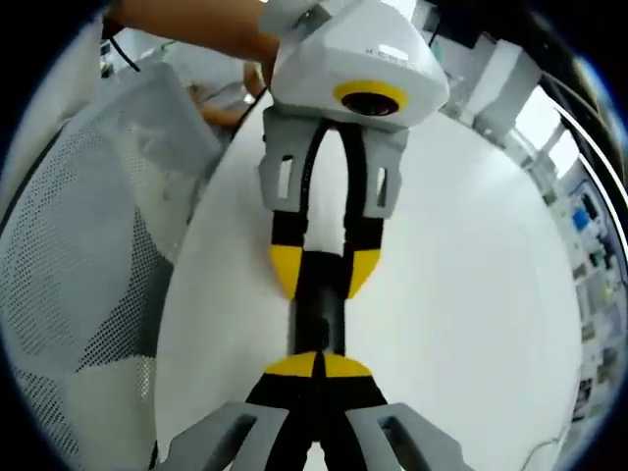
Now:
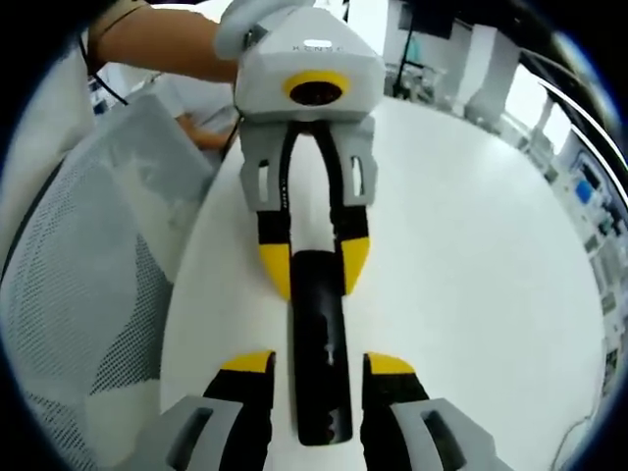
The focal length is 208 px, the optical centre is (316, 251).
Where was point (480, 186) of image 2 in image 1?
[482, 203]
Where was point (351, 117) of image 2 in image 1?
[390, 128]
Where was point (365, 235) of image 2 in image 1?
[378, 246]
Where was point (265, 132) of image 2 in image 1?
[293, 126]
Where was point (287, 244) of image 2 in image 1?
[301, 248]
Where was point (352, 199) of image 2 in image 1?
[373, 211]
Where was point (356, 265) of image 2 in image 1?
[364, 274]
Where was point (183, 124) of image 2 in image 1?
[192, 97]
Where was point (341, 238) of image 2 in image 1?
[355, 247]
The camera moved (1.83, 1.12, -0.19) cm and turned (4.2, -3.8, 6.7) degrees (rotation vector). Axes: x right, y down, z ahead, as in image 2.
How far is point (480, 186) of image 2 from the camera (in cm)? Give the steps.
Match in image 1: (482, 203)
Lens distortion: too large to triangulate
Depth ≈ 27.6 cm
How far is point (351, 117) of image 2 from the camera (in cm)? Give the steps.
Match in image 1: (390, 128)
Lens distortion: too large to triangulate
Depth ≈ 10.8 cm
